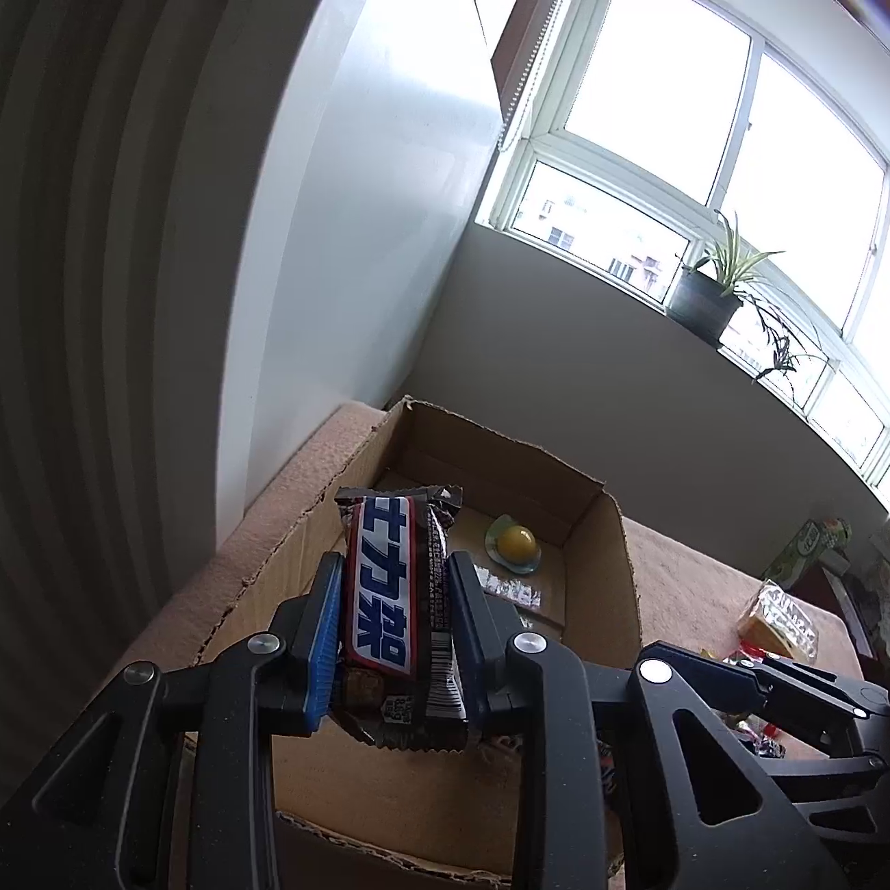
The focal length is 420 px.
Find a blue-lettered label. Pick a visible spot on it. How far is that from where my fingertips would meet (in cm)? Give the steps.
Where the fingertips would meet: at (395, 564), depth ~ 13.1 cm
Blue-lettered label: at (383, 532), depth ~ 11.8 cm
Forward = object depth - fingertip depth = 11.8 - 13.1 = -1.3 cm
Right of the fingertips ~ -0.3 cm
Down from the fingertips ~ -1.3 cm
Distance = sqrt(forward**2 + right**2 + down**2) = sqrt((-1.3)**2 + (-0.3)**2 + (-1.3)**2) = 1.9 cm
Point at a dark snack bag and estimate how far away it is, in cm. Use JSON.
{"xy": [398, 684], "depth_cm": 8.9}
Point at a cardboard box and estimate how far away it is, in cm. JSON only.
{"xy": [432, 814], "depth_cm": 12.8}
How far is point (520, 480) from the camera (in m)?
0.296
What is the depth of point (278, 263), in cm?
15.8
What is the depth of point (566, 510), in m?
0.293
